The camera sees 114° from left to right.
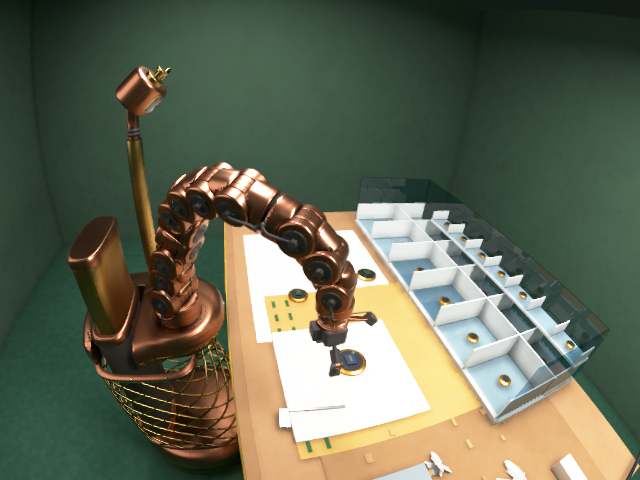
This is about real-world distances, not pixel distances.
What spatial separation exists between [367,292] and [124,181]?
232.7 cm

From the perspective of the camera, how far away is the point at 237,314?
1.104 meters

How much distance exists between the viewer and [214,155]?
255.3cm

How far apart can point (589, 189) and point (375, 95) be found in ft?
6.305

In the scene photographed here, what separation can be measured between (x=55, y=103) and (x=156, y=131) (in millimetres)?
997

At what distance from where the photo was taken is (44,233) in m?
2.149

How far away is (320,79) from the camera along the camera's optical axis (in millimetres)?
2444

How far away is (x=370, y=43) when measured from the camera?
7.758 feet

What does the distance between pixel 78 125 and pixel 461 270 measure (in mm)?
2932

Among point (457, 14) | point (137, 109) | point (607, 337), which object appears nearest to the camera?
point (137, 109)

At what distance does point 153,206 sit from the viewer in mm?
2621

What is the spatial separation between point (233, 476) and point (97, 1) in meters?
3.235

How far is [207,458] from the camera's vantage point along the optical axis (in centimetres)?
106.1

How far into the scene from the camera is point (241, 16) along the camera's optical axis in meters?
2.014

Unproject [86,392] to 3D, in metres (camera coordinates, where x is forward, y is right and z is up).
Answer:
(1.342, -1.316, -0.859)

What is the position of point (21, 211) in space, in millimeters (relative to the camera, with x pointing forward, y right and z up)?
(1781, -2371, 226)

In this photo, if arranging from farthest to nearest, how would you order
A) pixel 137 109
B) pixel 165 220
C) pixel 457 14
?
pixel 457 14
pixel 137 109
pixel 165 220

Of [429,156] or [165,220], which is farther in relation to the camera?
[429,156]

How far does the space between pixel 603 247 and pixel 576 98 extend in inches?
42.87

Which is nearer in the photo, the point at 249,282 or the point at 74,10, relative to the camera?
the point at 249,282

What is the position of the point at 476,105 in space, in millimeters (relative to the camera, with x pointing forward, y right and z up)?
(2761, 1556, 1337)

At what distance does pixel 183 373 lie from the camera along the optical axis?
2.877 ft

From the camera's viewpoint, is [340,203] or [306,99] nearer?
[306,99]
